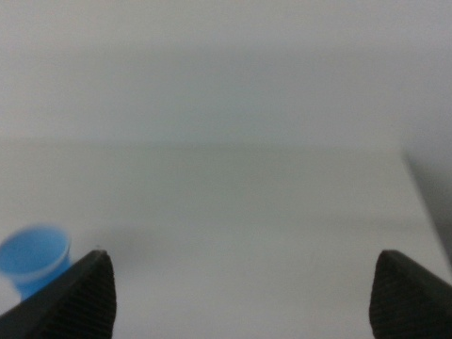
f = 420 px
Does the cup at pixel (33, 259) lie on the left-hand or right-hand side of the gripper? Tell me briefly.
Left for the cup at pixel (33, 259).
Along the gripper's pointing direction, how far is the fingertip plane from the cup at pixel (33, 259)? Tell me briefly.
272mm along the approach axis.
